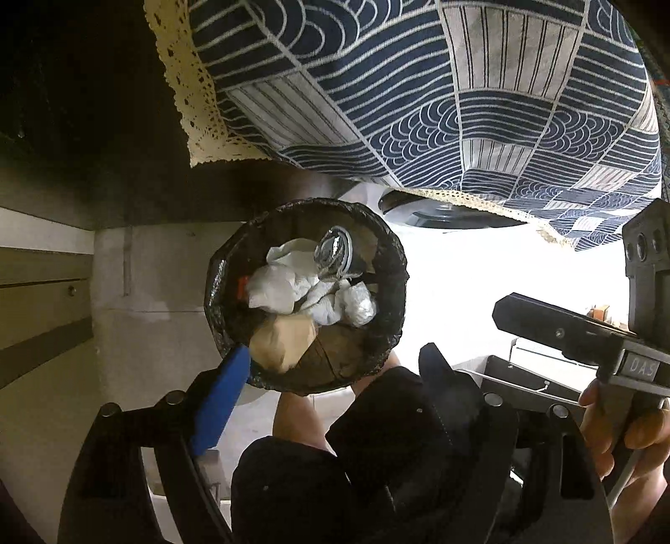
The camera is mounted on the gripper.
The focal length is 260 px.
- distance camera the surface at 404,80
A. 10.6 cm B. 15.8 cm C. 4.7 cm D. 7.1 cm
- A
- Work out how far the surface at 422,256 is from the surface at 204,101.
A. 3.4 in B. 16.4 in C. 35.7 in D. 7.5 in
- C
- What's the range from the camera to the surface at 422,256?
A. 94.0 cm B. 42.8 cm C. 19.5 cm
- A
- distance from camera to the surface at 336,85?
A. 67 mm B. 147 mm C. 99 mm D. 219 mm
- C
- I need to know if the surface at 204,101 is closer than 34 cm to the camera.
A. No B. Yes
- B
